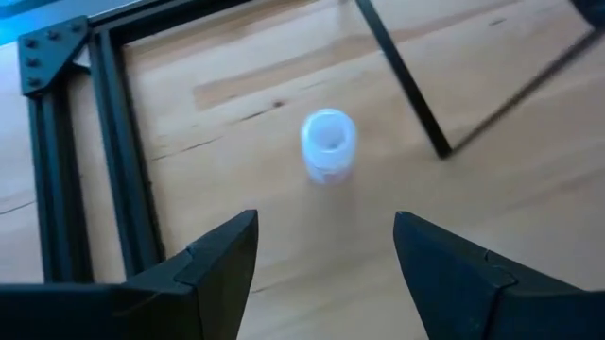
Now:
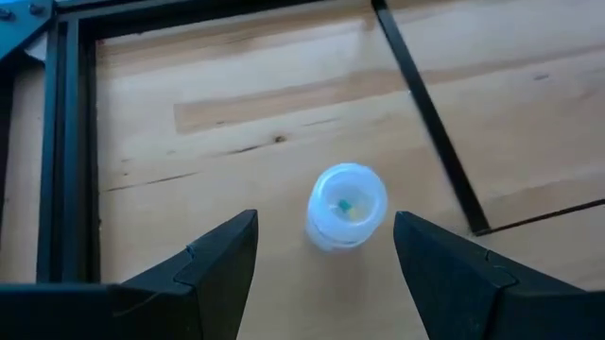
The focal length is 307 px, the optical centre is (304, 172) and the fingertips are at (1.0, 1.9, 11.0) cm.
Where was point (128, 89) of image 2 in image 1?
[154, 80]
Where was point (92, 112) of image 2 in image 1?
[130, 103]
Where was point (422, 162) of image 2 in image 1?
[396, 109]
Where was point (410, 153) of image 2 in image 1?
[386, 102]
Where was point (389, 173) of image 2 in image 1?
[369, 120]
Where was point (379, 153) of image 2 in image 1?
[360, 105]
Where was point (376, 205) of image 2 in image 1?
[348, 135]
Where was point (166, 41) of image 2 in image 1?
[177, 37]
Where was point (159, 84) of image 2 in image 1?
[177, 73]
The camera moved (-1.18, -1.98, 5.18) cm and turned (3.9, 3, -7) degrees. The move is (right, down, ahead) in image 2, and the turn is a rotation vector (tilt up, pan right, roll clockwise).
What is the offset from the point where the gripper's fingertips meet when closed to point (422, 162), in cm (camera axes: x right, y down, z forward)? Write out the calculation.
In image 1: (396, 109)
Lens distortion: small
Corrected for the turn = (396, 109) rotated by (-3.9, -3, 7) degrees = (383, 142)
Parallax in x = 383 - 422 = -39 px
Pixels from centre = 383 - 304 = 79 px
Depth = (focal length · move right - pixels from centre · move ahead) / parallax = (307 · (-1.18) - 79 · 5.18) / (-39) = (-362.26 - 409.22) / (-39) = -771.48 / (-39) = 19.8 cm
Right of the camera = (x - centre x) · depth / focal length = (422 - 304) · 19.8 / 307 = 7.6 cm
Down from the camera = (y - centre y) · depth / focal length = (162 - 172) · 19.8 / 307 = -0.6 cm
Offset = (right, down, depth) - fingertips = (7.6, -0.6, 19.8) - (1.0, 1.9, 11.0) = (6.6, -2.5, 8.8) cm
Would the fingertips close on that exact spot? no
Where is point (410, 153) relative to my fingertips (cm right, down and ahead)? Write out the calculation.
In image 1: (386, 102)
Lens distortion: small
Corrected for the turn = (386, 102) rotated by (-3.9, -3, 7) degrees = (375, 134)
Parallax in x = 375 - 410 = -35 px
Pixels from centre = 375 - 304 = 71 px
Depth = (focal length · move right - pixels from centre · move ahead) / parallax = (307 · (-1.18) - 71 · 5.18) / (-35) = (-362.26 - 367.78) / (-35) = -730.04 / (-35) = 20.9 cm
Right of the camera = (x - centre x) · depth / focal length = (410 - 304) · 20.9 / 307 = 7.2 cm
Down from the camera = (y - centre y) · depth / focal length = (153 - 172) · 20.9 / 307 = -1.3 cm
Offset = (right, down, depth) - fingertips = (7.2, -1.3, 20.9) - (1.0, 1.9, 11.0) = (6.2, -3.2, 9.9) cm
Would the fingertips close on that exact spot? no
